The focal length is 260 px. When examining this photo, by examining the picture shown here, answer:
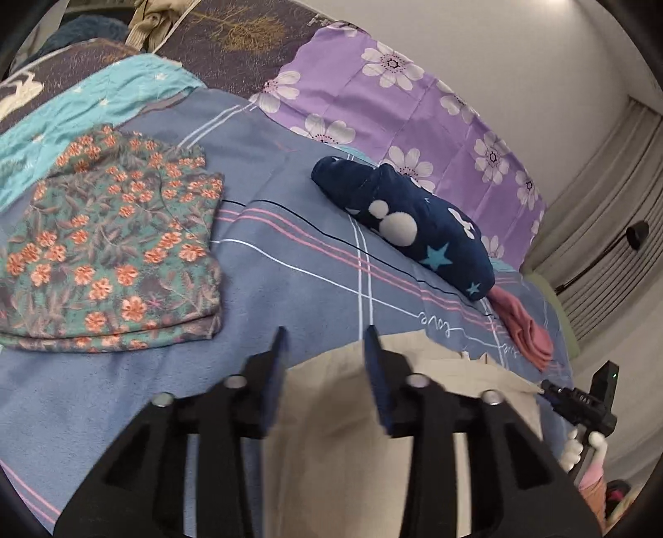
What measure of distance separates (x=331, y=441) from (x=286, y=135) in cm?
63.0

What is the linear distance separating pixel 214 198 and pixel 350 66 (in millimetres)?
829

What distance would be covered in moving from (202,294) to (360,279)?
17.3cm

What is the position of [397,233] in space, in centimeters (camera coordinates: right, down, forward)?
(10.5, -5.5, 37.8)

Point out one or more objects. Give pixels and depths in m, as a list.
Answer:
- folded floral garment [112, 248]: 0.152 m
- purple flowered pillow [394, 95]: 0.754 m
- beige garment [332, 435]: 0.146 m

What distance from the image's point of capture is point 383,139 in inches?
31.70

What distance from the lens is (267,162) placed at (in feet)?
1.321

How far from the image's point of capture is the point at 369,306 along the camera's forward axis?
259 millimetres

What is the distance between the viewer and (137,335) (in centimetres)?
12.9

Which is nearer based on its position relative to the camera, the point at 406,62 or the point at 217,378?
the point at 217,378

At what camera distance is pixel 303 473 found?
4.70 inches

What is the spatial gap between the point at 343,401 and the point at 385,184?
309 millimetres

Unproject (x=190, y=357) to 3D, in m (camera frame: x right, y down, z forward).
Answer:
(-0.088, 0.056, 0.140)

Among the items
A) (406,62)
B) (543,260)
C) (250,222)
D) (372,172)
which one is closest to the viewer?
(250,222)

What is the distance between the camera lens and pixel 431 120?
2.639 ft

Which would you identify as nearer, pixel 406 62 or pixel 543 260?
pixel 406 62

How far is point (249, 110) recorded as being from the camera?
0.486 metres

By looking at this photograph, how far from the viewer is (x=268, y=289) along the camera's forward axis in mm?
208
